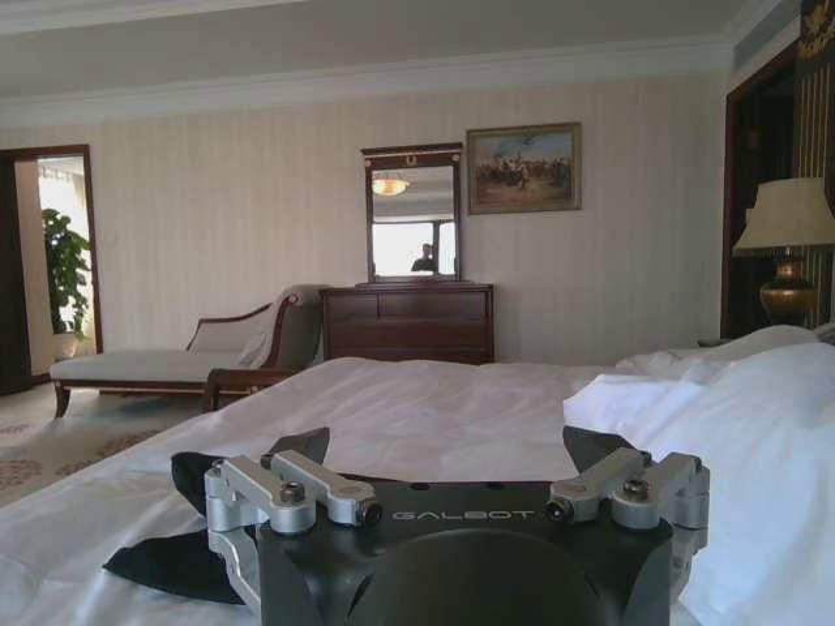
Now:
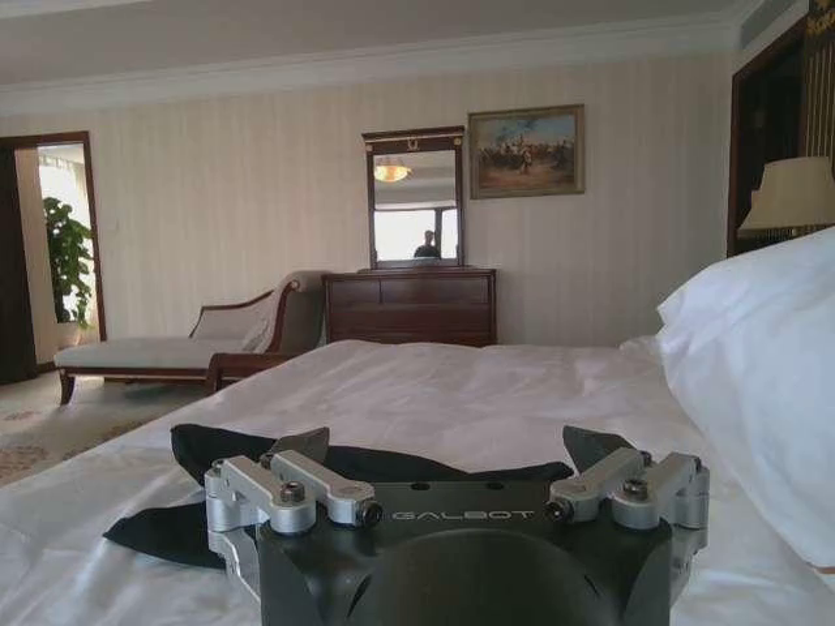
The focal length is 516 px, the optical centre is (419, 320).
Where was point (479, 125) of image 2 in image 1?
[477, 142]
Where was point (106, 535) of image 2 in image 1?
[106, 566]
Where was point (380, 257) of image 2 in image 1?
[378, 271]
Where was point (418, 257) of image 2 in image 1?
[415, 271]
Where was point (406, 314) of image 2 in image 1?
[403, 329]
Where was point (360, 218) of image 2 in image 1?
[358, 232]
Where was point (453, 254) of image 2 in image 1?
[451, 269]
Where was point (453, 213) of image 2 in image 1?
[451, 227]
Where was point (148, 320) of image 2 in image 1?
[144, 332]
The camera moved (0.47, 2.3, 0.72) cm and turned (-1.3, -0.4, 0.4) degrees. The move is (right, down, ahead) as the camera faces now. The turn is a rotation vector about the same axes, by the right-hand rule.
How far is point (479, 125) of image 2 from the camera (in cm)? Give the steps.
Same point in image 1: (477, 142)
Lens distortion: small
With the camera's turn undone = (477, 142) rotated by (1.3, 0.4, -0.4) degrees = (480, 128)
Parallax in y = 128 − 125 = 3 px, too small to triangulate
Estimated depth ≈ 366.9 cm
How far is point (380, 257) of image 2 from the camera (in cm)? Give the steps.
Same point in image 1: (378, 271)
Lens distortion: small
With the camera's turn undone = (378, 271) rotated by (1.3, 0.4, -0.4) degrees = (381, 259)
Parallax in y = 259 − 257 = 2 px, too small to triangulate
Estimated depth ≈ 384.5 cm
